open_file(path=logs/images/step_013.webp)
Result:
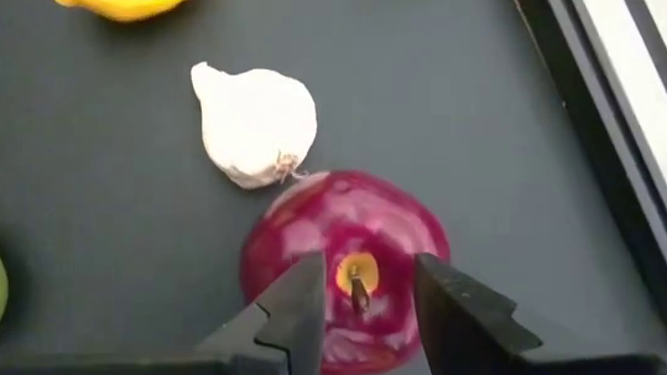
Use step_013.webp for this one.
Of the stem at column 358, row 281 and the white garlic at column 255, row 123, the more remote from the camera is the white garlic.
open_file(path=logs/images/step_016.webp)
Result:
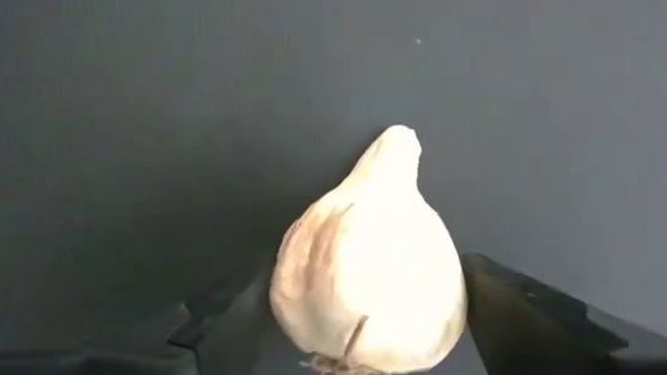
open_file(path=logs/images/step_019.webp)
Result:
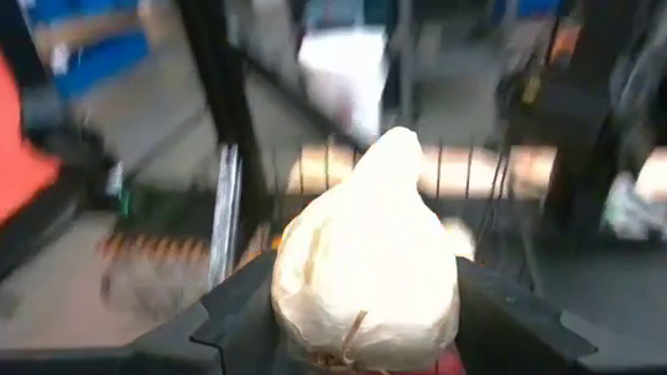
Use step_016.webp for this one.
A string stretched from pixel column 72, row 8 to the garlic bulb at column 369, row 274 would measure 106 millimetres.
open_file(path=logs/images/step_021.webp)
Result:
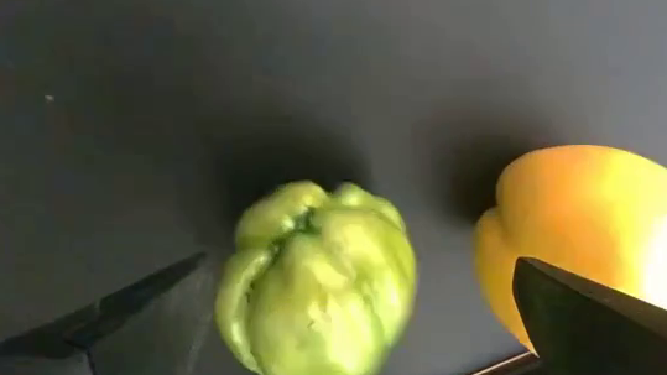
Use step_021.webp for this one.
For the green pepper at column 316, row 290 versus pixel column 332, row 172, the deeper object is pixel column 332, row 172.
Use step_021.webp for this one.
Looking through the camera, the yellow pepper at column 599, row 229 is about 119 millimetres away.
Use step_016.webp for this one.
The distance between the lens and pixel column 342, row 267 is 85 millimetres.
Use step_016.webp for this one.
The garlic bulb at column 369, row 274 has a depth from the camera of 86 millimetres.
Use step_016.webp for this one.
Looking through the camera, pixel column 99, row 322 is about 112 millimetres away.
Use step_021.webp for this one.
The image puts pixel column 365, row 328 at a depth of 113 millimetres.
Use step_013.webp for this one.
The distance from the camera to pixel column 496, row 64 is 219 millimetres.
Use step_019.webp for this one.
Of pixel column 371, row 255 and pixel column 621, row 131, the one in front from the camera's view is pixel column 371, row 255.
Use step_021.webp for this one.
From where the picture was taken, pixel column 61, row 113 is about 126 millimetres away.
